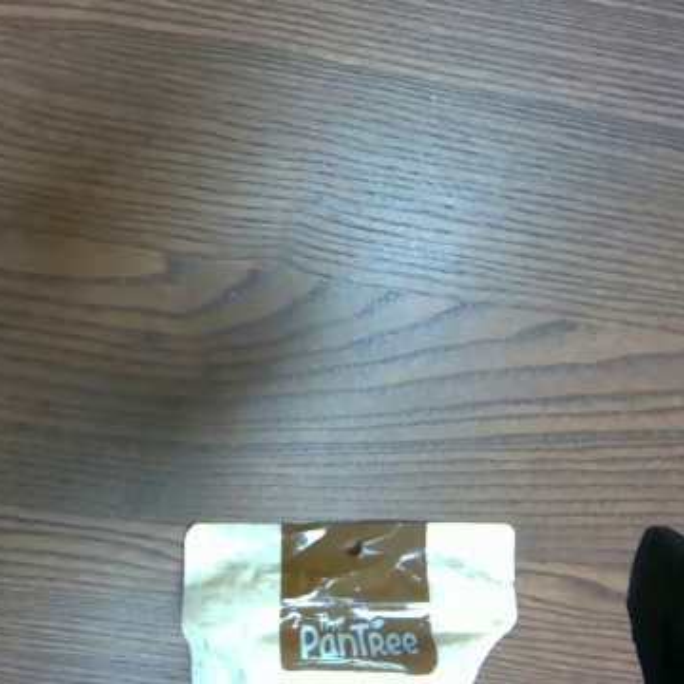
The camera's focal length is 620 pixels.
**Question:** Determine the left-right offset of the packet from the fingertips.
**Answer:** 14mm right

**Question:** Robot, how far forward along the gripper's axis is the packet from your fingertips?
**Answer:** Around 130mm

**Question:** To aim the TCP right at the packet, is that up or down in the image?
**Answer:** Down

